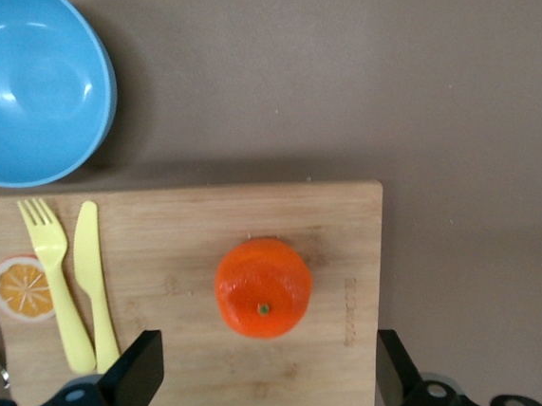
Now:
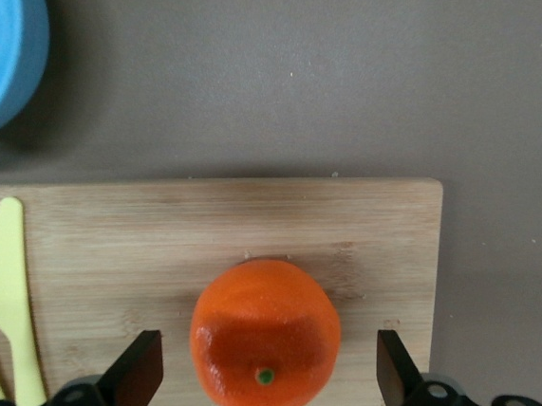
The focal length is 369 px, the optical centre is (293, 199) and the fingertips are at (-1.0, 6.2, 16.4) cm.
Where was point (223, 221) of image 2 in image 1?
[232, 213]
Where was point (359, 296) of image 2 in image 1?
[327, 262]
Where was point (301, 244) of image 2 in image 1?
[286, 227]
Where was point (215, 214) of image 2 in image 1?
[227, 209]
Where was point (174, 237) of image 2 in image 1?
[199, 225]
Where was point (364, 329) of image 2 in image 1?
[331, 285]
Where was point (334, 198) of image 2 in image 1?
[307, 196]
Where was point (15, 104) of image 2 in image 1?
[101, 143]
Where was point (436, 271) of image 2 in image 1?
[380, 245]
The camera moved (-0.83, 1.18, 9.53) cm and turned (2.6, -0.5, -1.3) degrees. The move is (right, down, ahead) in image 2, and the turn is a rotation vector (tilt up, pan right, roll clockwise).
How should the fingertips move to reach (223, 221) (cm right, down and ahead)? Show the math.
Match in image 1: (232, 213)
Lens distortion: small
With the camera's turn undone = (232, 213) rotated by (-2.6, 0.5, 1.3) degrees = (235, 228)
Disparity in x = 235 - 223 = 12 px
Pixels from centre = 235 - 293 = -58 px
Depth = (focal length · move right - pixels from centre · move ahead) / disparity = (369 · (-0.83) - (-58) · 9.53) / 12 = (-306.27 - (-552.74)) / 12 = 246.47 / 12 = 20.5 cm
Right of the camera = (x - centre x) · depth / focal length = (223 - 293) · 20.5 / 369 = -3.9 cm
Down from the camera = (y - centre y) · depth / focal length = (221 - 199) · 20.5 / 369 = 1.2 cm
Offset = (right, down, depth) - fingertips = (-3.9, 1.2, 20.5) - (-1.0, 6.2, 16.4) = (-2.9, -5.0, 4.1) cm
Is that point where the fingertips would close? no
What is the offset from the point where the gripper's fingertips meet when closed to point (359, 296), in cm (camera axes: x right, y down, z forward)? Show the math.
Match in image 1: (327, 262)
Lens distortion: small
With the camera's turn undone = (327, 262) rotated by (-2.6, 0.5, 1.3) degrees = (329, 280)
Disparity in x = 329 - 359 = -30 px
Pixels from centre = 329 - 293 = 36 px
Depth = (focal length · move right - pixels from centre · move ahead) / disparity = (369 · (-0.83) - 36 · 9.53) / (-30) = (-306.27 - 343.08) / (-30) = -649.35 / (-30) = 21.6 cm
Right of the camera = (x - centre x) · depth / focal length = (359 - 293) · 21.6 / 369 = 3.9 cm
Down from the camera = (y - centre y) · depth / focal length = (296 - 199) · 21.6 / 369 = 5.7 cm
Offset = (right, down, depth) - fingertips = (3.9, 5.7, 21.6) - (-1.0, 6.2, 16.4) = (4.9, -0.5, 5.2) cm
Is that point where the fingertips would close? no
